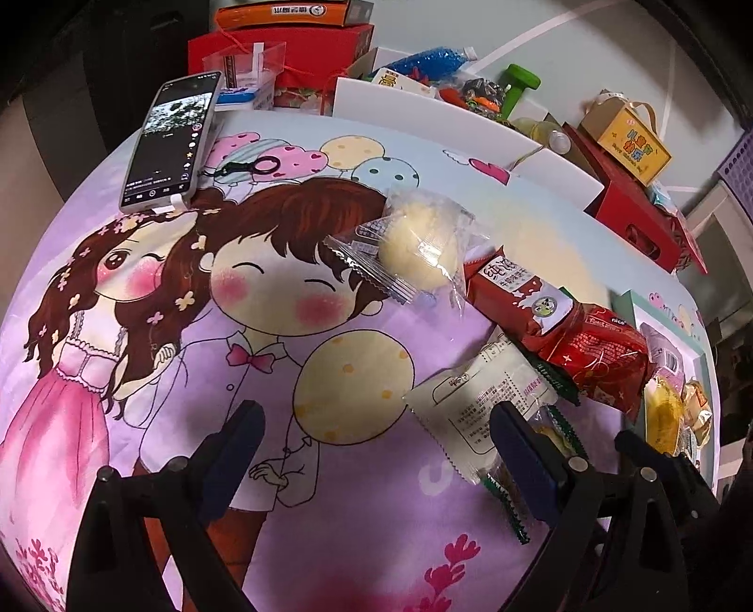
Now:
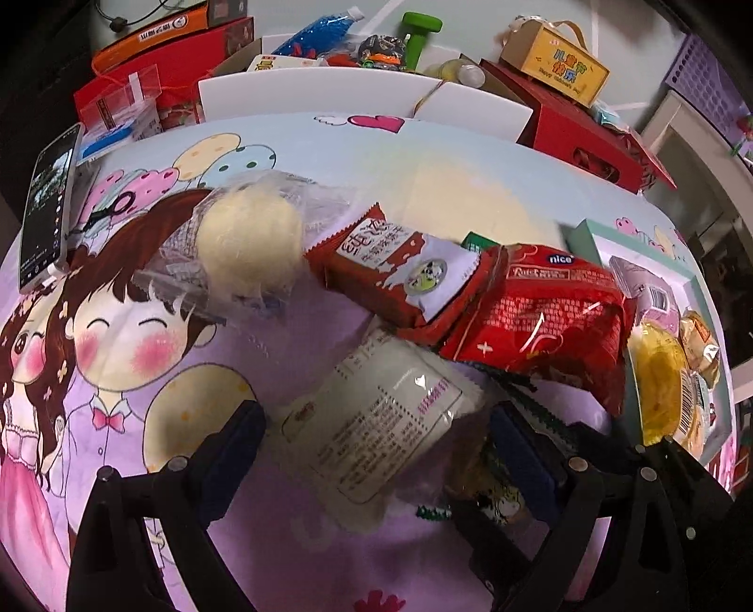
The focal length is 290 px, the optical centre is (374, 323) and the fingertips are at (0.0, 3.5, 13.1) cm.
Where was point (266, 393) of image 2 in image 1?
[420, 364]
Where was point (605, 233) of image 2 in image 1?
[642, 304]
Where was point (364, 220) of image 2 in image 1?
[497, 257]
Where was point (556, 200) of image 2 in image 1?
[610, 269]
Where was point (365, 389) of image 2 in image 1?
[497, 372]
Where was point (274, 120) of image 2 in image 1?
[408, 141]
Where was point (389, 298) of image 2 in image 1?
[521, 314]
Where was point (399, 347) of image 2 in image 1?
[517, 348]
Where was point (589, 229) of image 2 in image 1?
[631, 299]
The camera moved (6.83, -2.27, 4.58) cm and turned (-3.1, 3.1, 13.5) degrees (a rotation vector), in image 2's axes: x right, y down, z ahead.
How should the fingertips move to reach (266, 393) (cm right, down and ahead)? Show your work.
Same point in image 1: (420, 364)
Lens distortion: small
Corrected for the turn = (420, 364) rotated by (3.1, -3.1, -13.5) degrees = (410, 338)
Parallax in x = 410 - 266 = 144 px
Pixels from centre = 410 - 374 = 36 px
Depth = (focal length * move right - pixels from centre * move ahead) / parallax = (290 * 6.83 - 36 * 4.58) / 144 = (1980.7 - 164.88) / 144 = 1815.82 / 144 = 12.6 cm
Right of the camera ~ -5.1 cm
Down from the camera ~ 3.3 cm
Offset = (right, down, depth) - fingertips = (-5.1, 3.3, 12.6) - (0.0, 3.5, 13.1) = (-5.1, -0.2, -0.5) cm
Is that point where the fingertips would close? no
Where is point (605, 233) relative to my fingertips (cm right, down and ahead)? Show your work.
Same point in image 1: (642, 304)
Lens distortion: too large to triangulate
Estimated depth ~ 18.7 cm
Right of the camera ~ 20.6 cm
Down from the camera ~ -8.0 cm
Offset = (right, down, depth) - fingertips = (20.6, -8.0, 18.7) - (0.0, 3.5, 13.1) = (20.6, -11.5, 5.6) cm
Is that point where the fingertips would close? no
